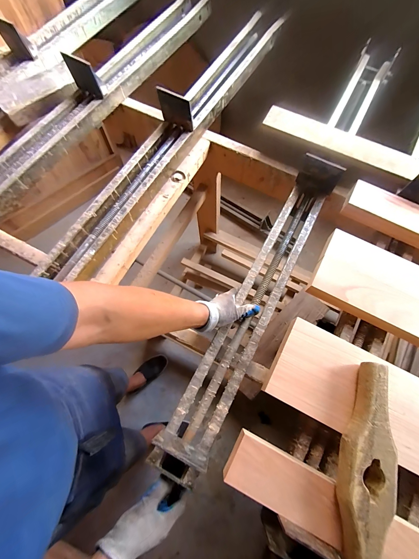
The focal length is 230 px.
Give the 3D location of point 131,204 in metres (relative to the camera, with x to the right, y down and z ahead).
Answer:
(-0.215, -0.204, 0.694)

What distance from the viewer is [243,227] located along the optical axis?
155.5cm

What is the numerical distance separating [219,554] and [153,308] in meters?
1.203

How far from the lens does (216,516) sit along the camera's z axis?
0.878m

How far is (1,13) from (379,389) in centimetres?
175.4

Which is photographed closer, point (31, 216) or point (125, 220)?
point (125, 220)

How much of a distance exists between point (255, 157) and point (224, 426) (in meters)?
1.213

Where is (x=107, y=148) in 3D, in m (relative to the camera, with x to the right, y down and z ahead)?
(-0.632, -0.811, 1.603)

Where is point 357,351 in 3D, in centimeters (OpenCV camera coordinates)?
(32.9, 16.3, 46.4)

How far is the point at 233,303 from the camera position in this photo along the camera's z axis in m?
0.532

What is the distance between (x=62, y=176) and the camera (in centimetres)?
156.5

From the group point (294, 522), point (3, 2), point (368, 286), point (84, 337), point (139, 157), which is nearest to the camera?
point (84, 337)

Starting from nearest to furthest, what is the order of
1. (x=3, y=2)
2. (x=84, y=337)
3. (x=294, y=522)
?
(x=84, y=337), (x=294, y=522), (x=3, y=2)

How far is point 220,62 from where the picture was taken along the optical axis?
950 mm

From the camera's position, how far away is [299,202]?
27.53 inches

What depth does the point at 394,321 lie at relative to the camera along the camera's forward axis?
1.586 feet

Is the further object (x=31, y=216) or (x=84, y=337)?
(x=31, y=216)

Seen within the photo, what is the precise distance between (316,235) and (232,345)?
1.184 m

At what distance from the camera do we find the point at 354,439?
360mm

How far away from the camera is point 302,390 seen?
0.436 m

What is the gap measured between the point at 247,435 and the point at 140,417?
90.8cm

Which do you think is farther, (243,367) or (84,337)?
(243,367)

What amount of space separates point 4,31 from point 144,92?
486 mm
